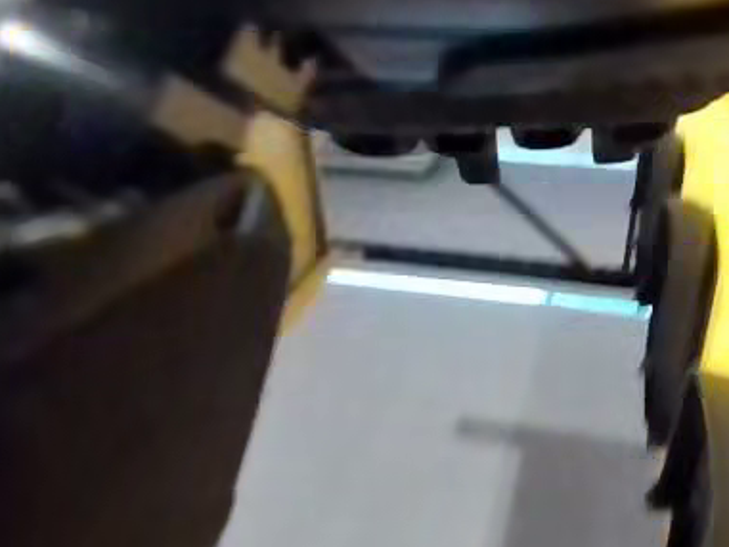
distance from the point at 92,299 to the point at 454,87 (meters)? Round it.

0.04

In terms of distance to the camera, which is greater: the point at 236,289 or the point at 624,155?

point at 624,155

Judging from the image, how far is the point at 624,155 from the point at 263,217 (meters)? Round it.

0.07

